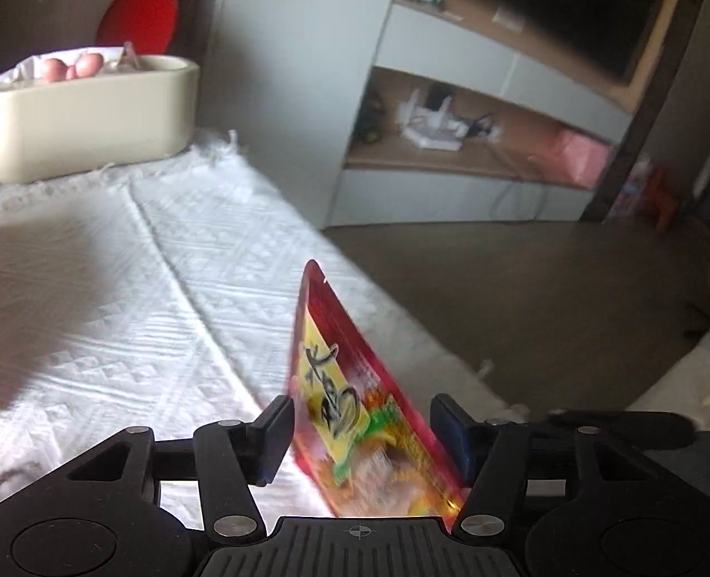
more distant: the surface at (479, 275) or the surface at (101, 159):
The surface at (479, 275).
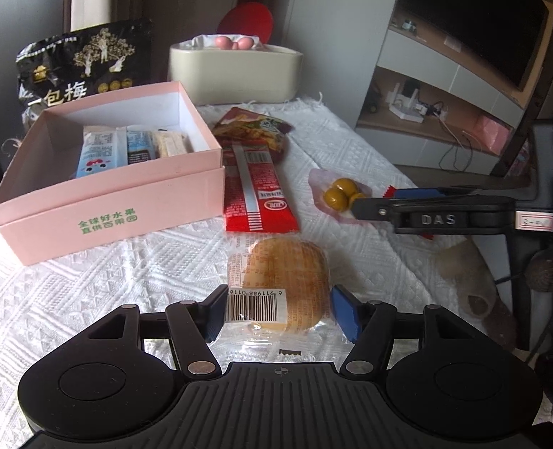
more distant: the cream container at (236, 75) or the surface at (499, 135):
The surface at (499, 135).
